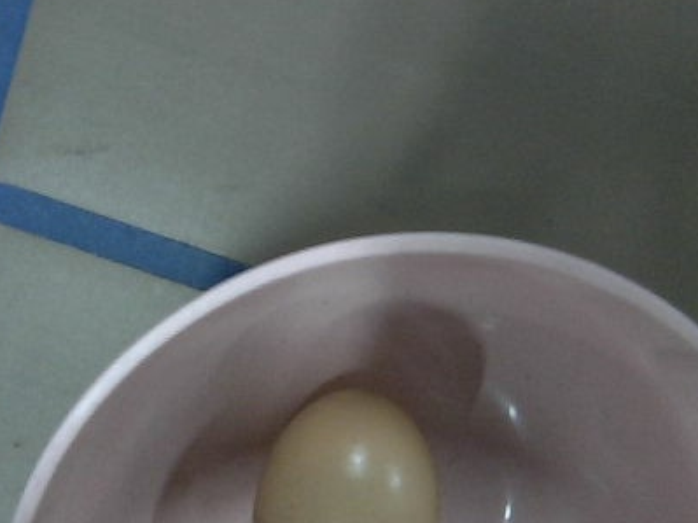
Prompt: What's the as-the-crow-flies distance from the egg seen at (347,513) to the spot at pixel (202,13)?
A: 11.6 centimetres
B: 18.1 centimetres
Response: A

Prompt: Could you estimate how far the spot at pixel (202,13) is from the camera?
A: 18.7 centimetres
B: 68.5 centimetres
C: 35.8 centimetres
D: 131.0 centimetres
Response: A

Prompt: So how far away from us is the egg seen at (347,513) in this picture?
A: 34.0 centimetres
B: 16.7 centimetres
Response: B

